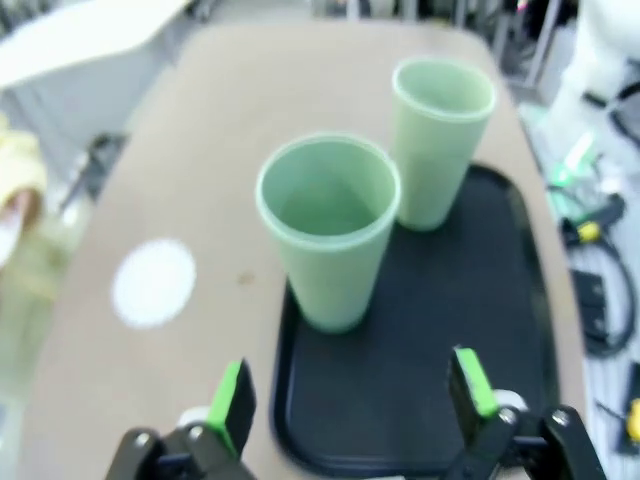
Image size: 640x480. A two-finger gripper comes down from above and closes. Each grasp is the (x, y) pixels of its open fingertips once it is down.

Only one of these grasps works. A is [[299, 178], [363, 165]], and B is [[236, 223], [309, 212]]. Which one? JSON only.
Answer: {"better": "B", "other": "finger_hits_object"}

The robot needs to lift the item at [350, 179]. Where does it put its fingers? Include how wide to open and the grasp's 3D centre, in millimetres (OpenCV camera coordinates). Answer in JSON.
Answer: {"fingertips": [[258, 235], [399, 244]], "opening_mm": 90, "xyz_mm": [5, -4, 229]}

